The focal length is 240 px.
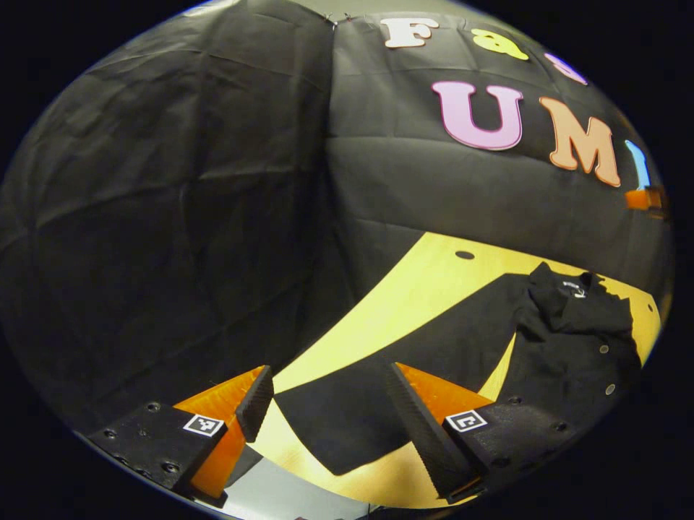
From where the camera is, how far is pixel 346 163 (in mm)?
769

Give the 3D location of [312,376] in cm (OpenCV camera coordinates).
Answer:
(-3.3, 13.6, 20.5)

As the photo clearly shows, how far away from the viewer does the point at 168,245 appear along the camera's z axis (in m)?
0.340

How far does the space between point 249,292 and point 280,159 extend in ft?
1.383

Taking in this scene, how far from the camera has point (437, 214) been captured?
687mm

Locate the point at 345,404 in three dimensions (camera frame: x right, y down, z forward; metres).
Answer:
(0.002, 0.153, 0.175)

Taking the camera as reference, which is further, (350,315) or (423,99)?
(423,99)

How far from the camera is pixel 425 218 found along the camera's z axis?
2.333 feet

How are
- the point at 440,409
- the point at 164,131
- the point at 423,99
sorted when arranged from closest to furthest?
the point at 440,409 → the point at 164,131 → the point at 423,99

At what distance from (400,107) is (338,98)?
254 mm

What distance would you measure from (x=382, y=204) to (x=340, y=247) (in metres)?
0.264

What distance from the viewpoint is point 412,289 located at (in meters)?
0.374

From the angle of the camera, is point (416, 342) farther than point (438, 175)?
No

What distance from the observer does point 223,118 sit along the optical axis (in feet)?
1.189

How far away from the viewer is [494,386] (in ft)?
0.613

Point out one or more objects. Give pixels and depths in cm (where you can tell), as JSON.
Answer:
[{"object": "black garment", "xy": [559, 340]}, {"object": "worktop", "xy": [415, 296], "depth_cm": 35.7}]

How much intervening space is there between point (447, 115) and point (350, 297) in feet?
2.962

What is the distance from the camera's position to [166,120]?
0.812ft
